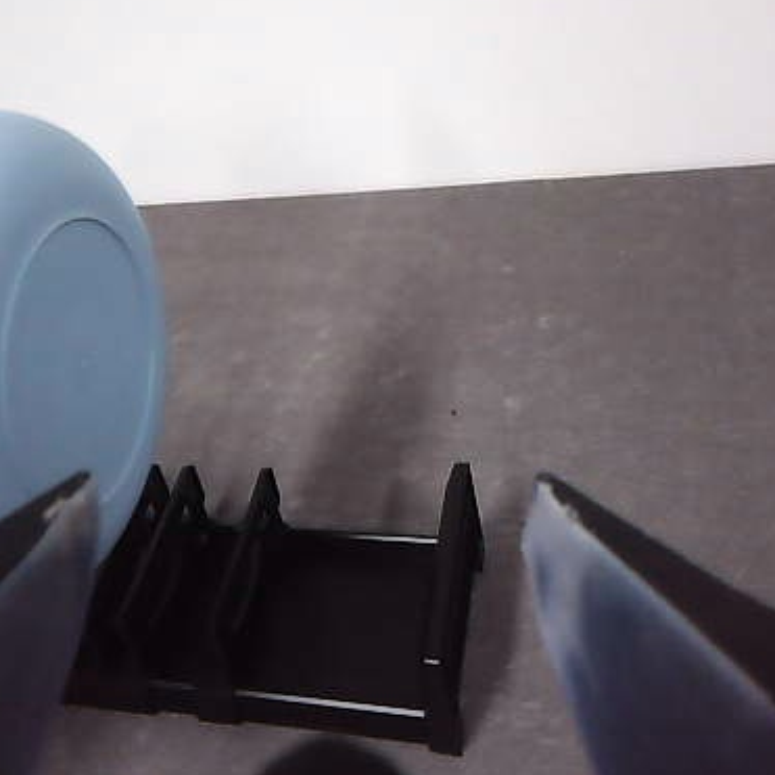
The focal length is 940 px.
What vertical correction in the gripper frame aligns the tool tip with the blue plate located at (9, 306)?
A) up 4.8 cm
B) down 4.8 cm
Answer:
B
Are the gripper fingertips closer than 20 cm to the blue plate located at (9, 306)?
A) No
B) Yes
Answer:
A
